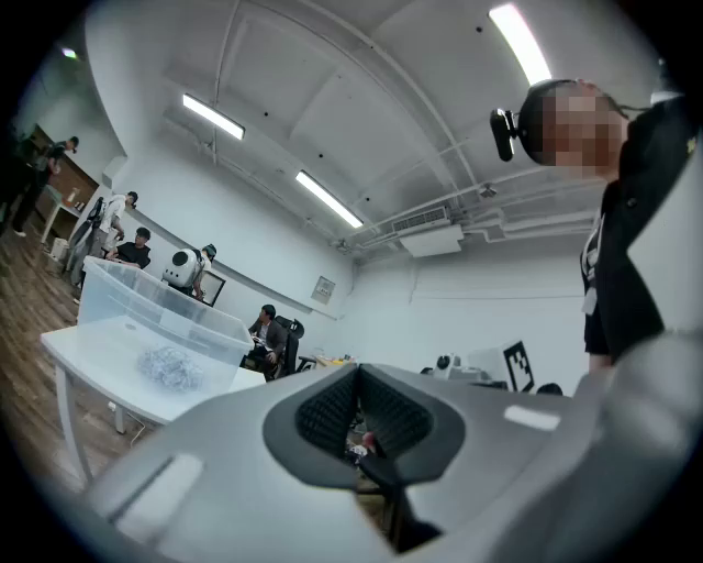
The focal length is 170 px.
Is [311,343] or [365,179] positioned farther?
[311,343]

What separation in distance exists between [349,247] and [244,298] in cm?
241.5

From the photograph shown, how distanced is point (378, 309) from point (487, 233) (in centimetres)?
221.7

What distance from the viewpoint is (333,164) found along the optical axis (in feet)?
7.472

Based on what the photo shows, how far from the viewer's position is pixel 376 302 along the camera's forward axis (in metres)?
3.295

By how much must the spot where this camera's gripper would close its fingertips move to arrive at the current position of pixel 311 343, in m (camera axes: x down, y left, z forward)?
(1.355, 0.964, 3.393)

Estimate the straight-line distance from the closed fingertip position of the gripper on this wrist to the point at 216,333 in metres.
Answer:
0.505

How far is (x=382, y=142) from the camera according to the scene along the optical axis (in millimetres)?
1755

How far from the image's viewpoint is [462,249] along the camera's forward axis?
2.457 m

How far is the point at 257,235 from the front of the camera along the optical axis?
2.907 meters

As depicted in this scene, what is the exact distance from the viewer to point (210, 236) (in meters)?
2.394

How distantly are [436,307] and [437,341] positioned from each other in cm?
52.2

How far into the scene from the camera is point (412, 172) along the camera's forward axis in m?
2.008

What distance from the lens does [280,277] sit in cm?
317.1

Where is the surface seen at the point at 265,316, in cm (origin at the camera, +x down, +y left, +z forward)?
(49.7, 124.4, 212.7)

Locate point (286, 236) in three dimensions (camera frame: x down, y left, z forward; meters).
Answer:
(-0.913, 1.421, 3.252)

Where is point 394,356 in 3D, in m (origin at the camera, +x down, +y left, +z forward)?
(1.211, -0.644, 2.454)

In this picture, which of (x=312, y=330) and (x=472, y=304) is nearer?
(x=472, y=304)

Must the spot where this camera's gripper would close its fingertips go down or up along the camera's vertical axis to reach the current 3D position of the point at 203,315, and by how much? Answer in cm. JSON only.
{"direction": "down", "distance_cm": 11.4}

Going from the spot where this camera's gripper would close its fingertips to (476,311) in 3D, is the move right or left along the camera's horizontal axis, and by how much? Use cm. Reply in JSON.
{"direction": "right", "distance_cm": 163.8}

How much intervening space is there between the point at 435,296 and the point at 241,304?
11.210 ft

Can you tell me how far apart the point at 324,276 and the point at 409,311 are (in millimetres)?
2034

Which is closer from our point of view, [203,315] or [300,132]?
[203,315]

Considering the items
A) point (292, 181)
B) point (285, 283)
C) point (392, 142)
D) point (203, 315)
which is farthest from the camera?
point (285, 283)

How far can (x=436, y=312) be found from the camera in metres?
2.330

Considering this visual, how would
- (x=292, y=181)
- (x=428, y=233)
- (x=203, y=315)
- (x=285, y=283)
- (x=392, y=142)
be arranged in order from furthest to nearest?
(x=285, y=283) > (x=292, y=181) > (x=428, y=233) > (x=392, y=142) > (x=203, y=315)

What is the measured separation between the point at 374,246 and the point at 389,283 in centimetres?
99.2
